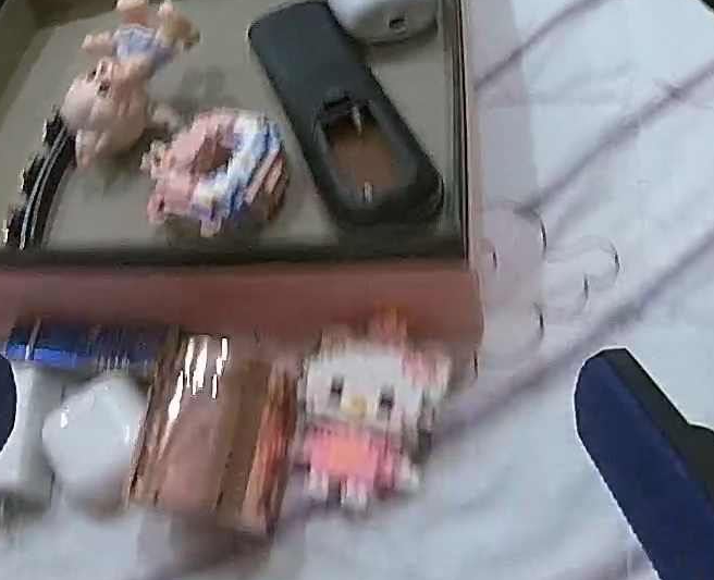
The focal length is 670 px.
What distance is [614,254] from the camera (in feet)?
0.75

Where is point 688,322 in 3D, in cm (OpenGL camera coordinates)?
(11.2, -1.5, -20.8)

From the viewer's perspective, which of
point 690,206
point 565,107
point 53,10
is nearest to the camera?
point 690,206

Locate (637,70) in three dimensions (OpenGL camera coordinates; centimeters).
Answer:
(12.4, 9.0, -26.3)

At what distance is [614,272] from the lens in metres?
0.23

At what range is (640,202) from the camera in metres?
0.23

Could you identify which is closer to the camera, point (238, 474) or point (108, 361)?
point (238, 474)

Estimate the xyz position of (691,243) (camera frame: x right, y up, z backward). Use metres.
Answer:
(0.121, 0.012, -0.222)

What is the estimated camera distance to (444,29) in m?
0.30

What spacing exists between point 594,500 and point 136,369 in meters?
0.16

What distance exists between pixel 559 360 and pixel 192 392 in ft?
0.38

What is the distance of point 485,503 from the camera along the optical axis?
0.20 metres

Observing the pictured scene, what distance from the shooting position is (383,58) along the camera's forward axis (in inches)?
11.76

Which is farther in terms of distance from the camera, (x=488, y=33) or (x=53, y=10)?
(x=53, y=10)

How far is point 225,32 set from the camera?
336mm

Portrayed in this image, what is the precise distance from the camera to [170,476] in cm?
18.8

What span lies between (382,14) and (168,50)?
0.10 m

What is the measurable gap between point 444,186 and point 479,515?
0.406ft

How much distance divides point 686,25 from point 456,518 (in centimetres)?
23.5

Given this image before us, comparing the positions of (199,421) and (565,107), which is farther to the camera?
(565,107)

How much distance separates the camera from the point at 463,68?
220 millimetres

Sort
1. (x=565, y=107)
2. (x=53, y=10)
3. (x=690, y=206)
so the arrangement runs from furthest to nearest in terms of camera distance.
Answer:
1. (x=53, y=10)
2. (x=565, y=107)
3. (x=690, y=206)

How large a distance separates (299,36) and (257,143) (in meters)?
0.08
